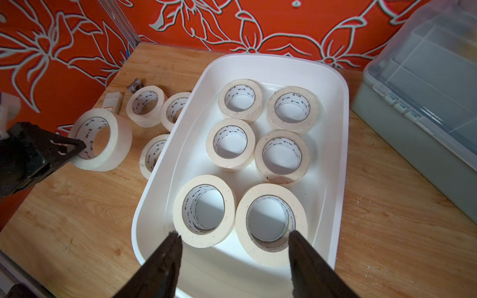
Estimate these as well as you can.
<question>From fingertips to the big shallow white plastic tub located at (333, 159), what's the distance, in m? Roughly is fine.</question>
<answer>That's about 0.29 m.</answer>
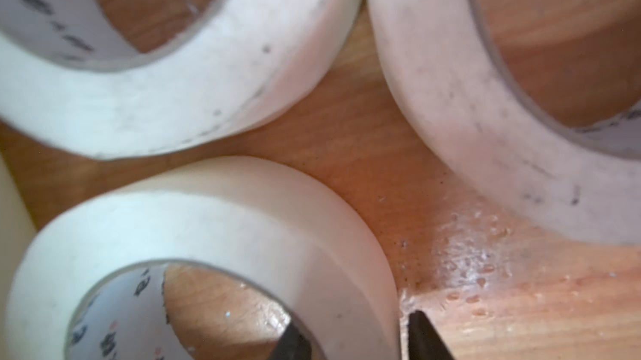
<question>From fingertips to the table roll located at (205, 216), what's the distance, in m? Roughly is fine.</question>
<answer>That's about 0.06 m.</answer>
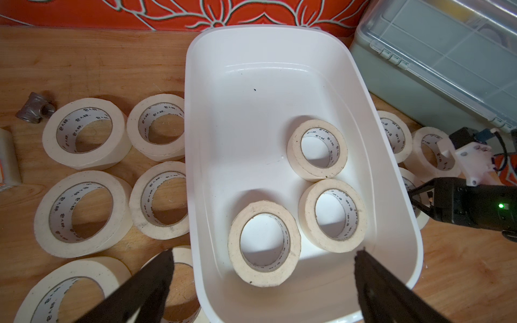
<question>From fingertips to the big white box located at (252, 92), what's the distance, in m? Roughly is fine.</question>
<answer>That's about 0.36 m.</answer>
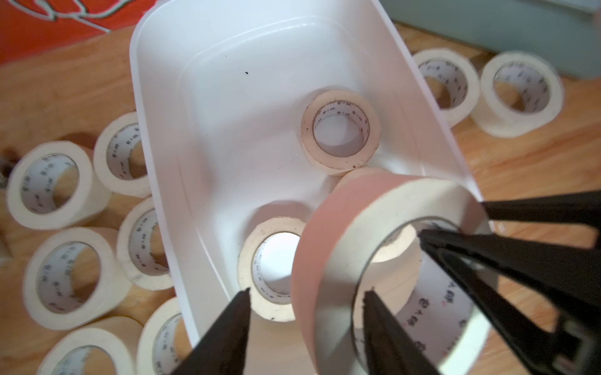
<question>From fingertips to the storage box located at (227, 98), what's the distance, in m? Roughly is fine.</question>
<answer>That's about 0.33 m.</answer>
